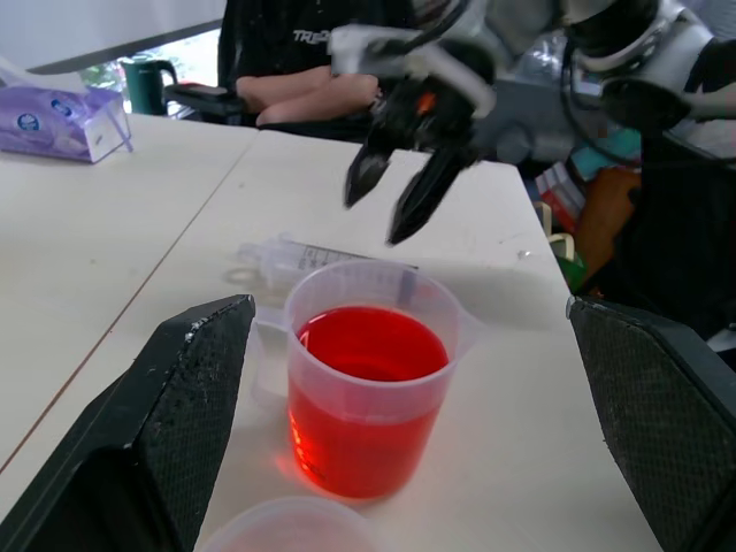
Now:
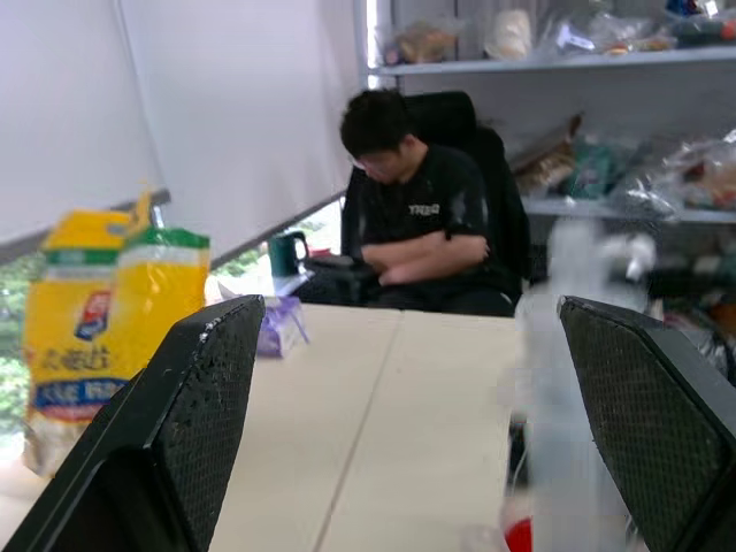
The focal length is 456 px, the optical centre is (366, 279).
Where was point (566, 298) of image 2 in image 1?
on the gripper
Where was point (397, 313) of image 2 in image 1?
[253, 132]
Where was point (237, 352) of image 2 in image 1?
on the gripper
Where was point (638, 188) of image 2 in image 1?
[544, 50]
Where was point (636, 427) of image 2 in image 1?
on the gripper
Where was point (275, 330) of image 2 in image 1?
[79, 125]
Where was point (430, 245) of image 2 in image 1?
[315, 81]
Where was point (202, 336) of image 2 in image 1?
on the gripper
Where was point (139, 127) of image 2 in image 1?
out of view
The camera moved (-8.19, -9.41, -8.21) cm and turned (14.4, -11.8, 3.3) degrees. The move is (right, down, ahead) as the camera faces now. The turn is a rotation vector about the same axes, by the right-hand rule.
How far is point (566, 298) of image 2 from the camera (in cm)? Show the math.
In image 1: it moves with the camera, so can't triangulate
Depth ≈ 10.4 cm
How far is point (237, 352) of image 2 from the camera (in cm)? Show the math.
In image 1: it moves with the camera, so can't triangulate
Depth ≈ 8.6 cm
